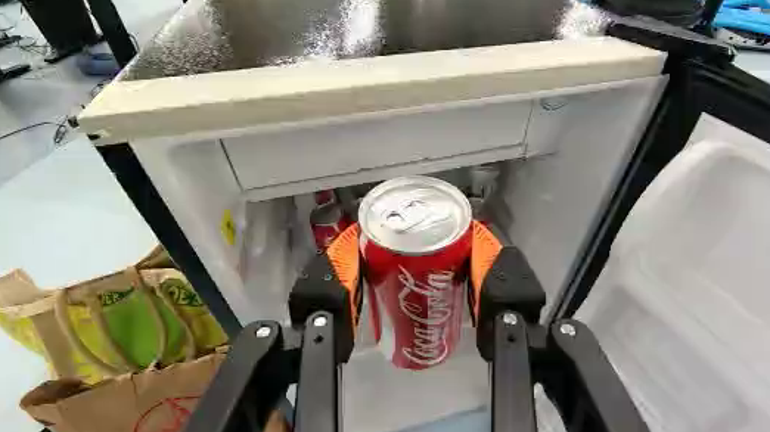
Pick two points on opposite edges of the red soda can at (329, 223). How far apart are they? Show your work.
Real size ≈ 5.6 cm
Edges: (312, 232), (345, 215)
Size in pixels = √((345 - 312)² + (232 - 215)²) = 37 px
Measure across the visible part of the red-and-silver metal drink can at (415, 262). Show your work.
Real size ≈ 11.2 cm
Edges: (415, 177), (415, 369)
Size in pixels = 369 - 177 = 192 px
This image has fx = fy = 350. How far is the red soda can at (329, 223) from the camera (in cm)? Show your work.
Depth = focal length × real size / size in pixels = 350 × 5.6 / 37 = 53.0 cm
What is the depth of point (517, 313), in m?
0.135
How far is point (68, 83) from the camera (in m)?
2.113
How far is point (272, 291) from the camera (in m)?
0.442
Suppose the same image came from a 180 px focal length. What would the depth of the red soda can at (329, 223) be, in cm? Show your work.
Depth = focal length × real size / size in pixels = 180 × 5.6 / 37 = 27.2 cm
